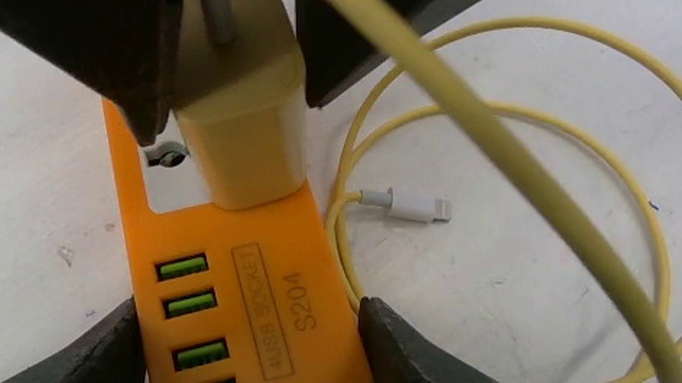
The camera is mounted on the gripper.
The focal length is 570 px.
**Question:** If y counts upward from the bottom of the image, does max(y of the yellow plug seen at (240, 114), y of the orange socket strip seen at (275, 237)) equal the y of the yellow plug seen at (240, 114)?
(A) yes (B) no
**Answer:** (A)

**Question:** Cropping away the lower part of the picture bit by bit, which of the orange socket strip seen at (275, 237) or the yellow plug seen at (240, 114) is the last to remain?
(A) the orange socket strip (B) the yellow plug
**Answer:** (B)

